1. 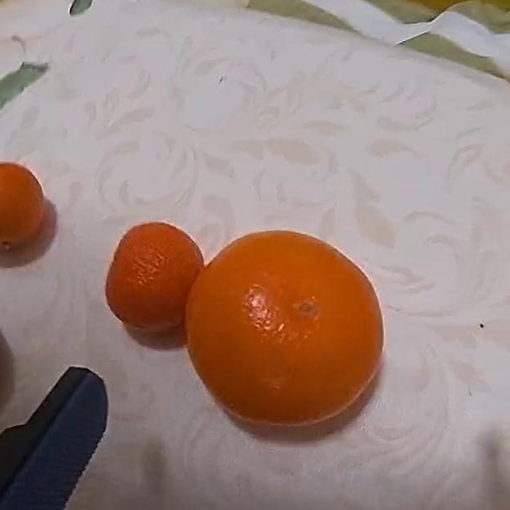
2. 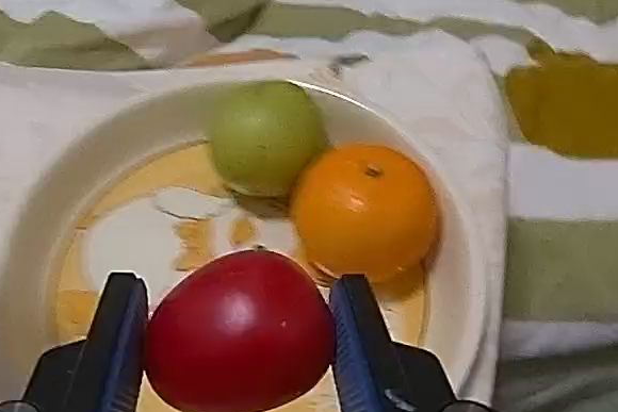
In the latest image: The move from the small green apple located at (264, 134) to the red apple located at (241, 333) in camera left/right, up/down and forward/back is 12 millimeters to the left, 33 millimeters down and 165 millimeters back.
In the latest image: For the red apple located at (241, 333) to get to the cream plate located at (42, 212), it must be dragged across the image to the left.
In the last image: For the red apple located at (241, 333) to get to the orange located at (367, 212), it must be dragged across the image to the right.
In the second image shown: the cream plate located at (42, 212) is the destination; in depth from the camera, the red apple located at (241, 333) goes farther
